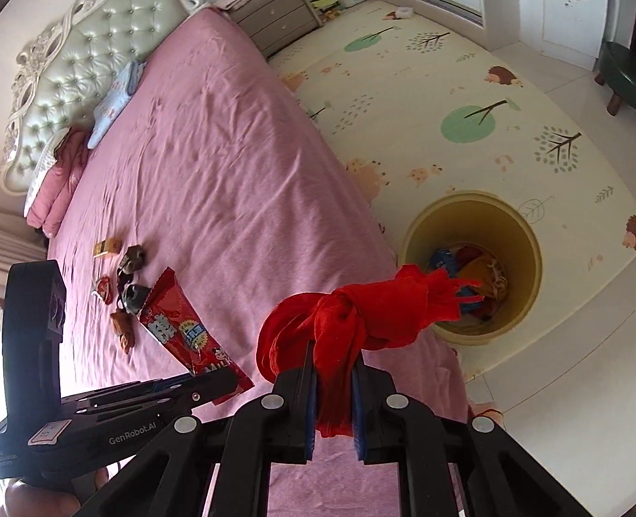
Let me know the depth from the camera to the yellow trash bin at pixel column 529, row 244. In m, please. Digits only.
0.419
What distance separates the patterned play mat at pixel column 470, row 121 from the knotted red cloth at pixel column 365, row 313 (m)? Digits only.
0.969
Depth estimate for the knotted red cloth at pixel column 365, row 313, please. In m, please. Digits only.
0.114
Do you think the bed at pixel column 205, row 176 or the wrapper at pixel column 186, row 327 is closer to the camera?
wrapper
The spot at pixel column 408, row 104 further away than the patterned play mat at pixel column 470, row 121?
yes
